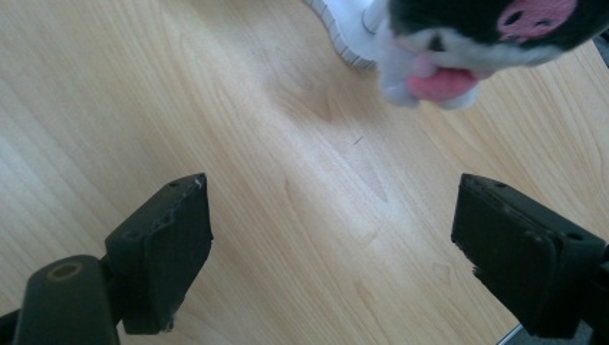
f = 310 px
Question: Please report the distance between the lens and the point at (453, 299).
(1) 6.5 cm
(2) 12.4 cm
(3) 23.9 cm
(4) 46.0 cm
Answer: 3

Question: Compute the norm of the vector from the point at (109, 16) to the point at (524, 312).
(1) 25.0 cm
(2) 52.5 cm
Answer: 1

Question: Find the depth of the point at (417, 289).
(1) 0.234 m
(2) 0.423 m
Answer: 1

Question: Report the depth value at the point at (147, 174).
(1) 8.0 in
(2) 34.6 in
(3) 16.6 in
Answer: 1

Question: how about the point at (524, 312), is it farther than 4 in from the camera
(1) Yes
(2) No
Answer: 2

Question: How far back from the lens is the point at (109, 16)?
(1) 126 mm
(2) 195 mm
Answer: 2

